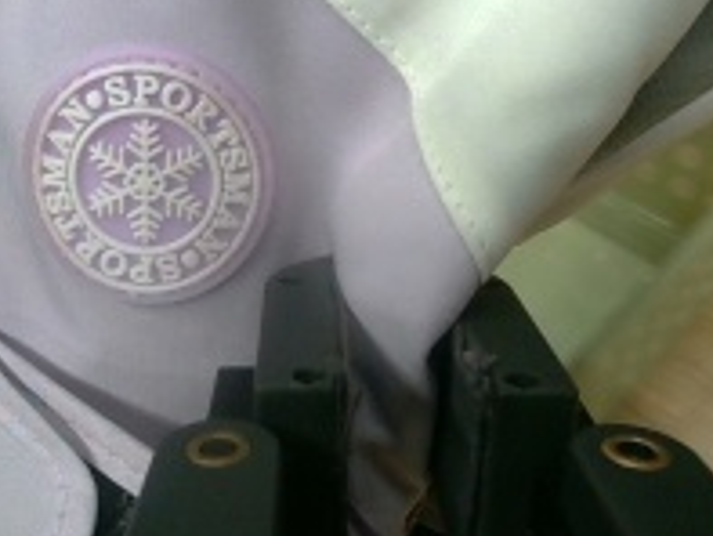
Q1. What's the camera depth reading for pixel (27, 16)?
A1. 0.083 m.

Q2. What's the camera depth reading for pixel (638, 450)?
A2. 0.072 m.

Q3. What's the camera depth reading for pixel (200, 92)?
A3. 0.082 m.

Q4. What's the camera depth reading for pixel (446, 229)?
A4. 0.085 m.

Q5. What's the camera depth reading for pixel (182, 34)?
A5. 0.081 m.

